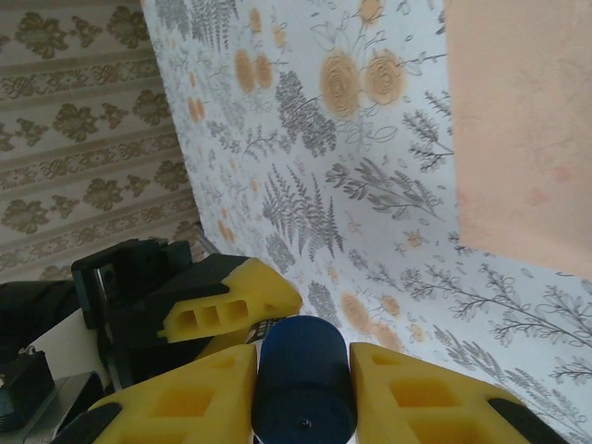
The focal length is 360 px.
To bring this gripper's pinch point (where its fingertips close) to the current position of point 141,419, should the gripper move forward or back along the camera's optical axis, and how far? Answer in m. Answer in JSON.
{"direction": "back", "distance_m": 0.035}

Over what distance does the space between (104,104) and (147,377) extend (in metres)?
0.632

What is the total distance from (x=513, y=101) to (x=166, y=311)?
174 millimetres

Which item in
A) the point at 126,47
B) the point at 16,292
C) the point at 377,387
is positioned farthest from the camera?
the point at 126,47

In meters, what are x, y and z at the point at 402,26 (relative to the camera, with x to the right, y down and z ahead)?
(0.052, -0.098, 0.180)

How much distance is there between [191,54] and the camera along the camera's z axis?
1.509 feet

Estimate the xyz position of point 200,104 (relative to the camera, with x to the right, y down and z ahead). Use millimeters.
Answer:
(-136, -162, 496)

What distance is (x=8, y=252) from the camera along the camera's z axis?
65.3cm

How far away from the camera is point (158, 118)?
0.719 m

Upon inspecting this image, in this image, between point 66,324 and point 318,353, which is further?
point 66,324

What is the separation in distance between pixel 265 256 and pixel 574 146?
1.264 ft

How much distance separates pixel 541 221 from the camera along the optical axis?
6.00 inches

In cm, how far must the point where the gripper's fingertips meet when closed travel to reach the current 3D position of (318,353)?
0.8

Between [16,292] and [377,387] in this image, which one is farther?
[16,292]

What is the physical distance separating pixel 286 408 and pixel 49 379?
4.34 inches

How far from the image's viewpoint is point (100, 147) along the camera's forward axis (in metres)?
0.680

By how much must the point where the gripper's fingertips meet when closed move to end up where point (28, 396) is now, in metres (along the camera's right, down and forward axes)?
(-0.094, 0.025, 0.030)

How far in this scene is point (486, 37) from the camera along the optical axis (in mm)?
147

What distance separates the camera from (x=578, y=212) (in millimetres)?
139

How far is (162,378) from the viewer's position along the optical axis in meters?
0.072

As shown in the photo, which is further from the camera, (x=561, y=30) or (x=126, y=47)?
(x=126, y=47)

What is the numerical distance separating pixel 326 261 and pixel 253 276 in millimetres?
169

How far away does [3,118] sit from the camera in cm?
59.2

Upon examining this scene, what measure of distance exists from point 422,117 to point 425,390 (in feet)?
0.499

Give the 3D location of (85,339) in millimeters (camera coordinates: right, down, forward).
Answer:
(-104, 57, 175)

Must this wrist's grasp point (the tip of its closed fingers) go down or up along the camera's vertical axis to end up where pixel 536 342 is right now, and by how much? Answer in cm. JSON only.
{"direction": "down", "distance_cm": 2.4}

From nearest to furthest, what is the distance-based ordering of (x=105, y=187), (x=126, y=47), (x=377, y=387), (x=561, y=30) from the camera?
(x=377, y=387)
(x=561, y=30)
(x=126, y=47)
(x=105, y=187)
